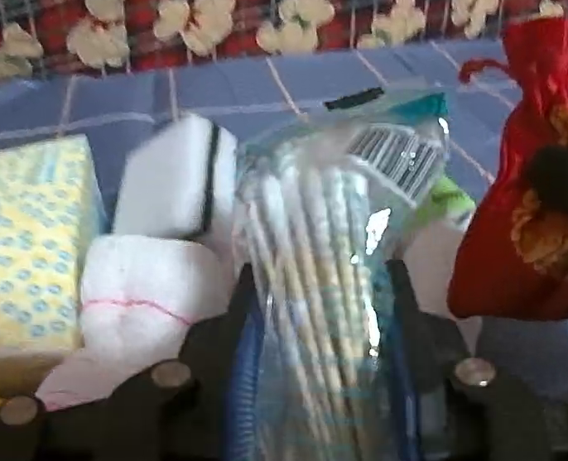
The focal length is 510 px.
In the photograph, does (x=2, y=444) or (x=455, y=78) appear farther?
(x=455, y=78)

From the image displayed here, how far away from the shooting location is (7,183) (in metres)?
0.19

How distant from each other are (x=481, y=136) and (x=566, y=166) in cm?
21.3

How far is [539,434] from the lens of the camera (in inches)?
2.50

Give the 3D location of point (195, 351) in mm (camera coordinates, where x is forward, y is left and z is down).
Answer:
(90, 16, 22)

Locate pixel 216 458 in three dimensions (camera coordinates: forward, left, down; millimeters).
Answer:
(70, 10, 34)

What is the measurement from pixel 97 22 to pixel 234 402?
409 mm

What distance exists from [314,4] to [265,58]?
0.07 meters

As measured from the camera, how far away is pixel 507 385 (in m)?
0.08

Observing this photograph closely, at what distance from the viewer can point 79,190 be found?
197mm

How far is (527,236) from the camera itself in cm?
14.9

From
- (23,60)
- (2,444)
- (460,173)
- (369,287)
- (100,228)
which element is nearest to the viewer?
(2,444)

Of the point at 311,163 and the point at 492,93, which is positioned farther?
the point at 492,93

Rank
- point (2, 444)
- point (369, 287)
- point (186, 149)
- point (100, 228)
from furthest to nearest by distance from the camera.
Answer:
point (100, 228) → point (186, 149) → point (369, 287) → point (2, 444)

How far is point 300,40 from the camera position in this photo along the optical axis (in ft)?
1.52

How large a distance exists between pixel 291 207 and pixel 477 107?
1.059ft

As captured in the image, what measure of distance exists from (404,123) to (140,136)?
25.8 centimetres

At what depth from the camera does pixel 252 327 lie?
102 mm

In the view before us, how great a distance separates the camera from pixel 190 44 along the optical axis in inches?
17.24

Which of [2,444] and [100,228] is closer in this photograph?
[2,444]

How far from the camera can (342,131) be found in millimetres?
114

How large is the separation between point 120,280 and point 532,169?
142mm

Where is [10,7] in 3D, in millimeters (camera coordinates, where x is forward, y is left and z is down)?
(354, 238, -178)
